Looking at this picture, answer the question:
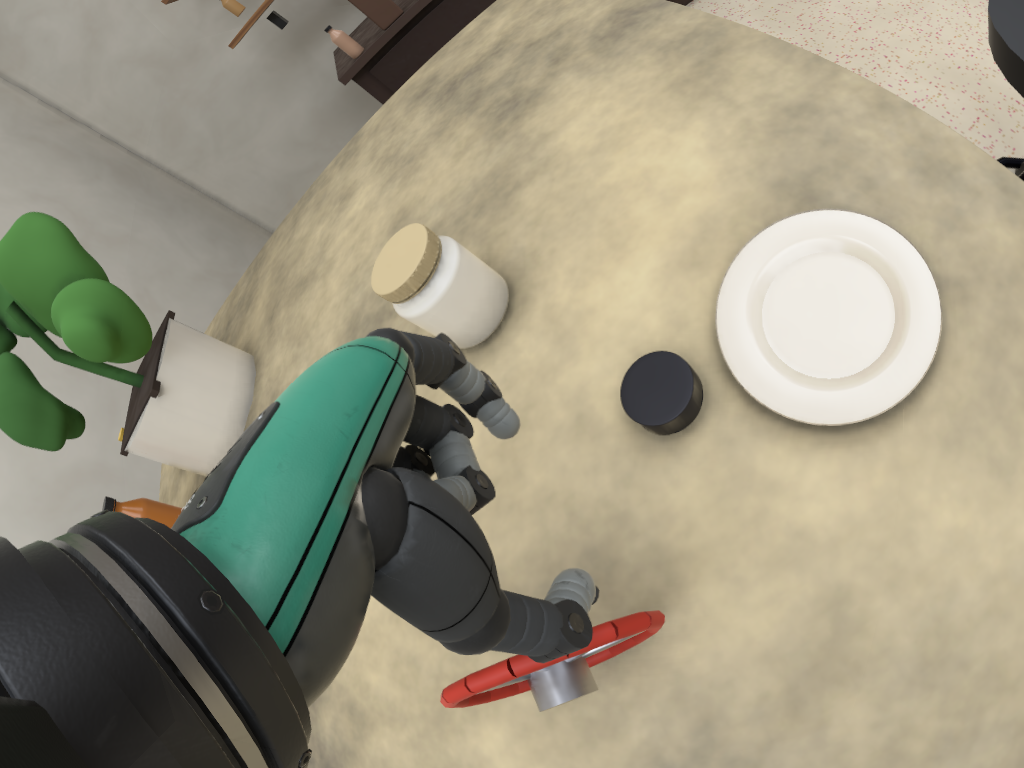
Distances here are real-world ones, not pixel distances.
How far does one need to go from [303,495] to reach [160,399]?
2.569ft

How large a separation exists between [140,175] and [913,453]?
3.387 m

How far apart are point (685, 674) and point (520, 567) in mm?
151

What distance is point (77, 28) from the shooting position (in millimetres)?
1505

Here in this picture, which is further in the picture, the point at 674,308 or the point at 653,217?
the point at 653,217

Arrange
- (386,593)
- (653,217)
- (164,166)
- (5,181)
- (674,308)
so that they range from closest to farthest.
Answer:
(386,593), (674,308), (653,217), (5,181), (164,166)

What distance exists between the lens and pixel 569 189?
1.581 feet

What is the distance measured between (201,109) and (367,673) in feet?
10.377

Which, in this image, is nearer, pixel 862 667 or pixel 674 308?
pixel 862 667

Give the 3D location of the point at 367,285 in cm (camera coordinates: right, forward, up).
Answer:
(-20.1, 66.4, 13.7)

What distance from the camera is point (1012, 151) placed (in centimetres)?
78.8

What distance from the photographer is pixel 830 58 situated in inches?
49.38

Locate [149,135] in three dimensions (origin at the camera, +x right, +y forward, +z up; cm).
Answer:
(-221.0, 221.0, 151.5)

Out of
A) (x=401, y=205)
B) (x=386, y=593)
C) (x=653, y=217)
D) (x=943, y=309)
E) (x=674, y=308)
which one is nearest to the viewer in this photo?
(x=386, y=593)

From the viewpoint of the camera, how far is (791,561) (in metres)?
0.253

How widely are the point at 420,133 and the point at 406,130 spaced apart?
6.4 centimetres

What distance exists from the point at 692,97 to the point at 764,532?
0.411m

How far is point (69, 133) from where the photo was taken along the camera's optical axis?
1798 millimetres

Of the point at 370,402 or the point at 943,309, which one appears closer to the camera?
the point at 370,402

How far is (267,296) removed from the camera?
92.7 cm

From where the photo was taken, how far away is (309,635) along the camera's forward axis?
0.221 feet

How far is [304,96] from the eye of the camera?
248.0 centimetres

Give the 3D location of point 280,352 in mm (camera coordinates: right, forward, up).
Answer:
(-391, 780, 53)
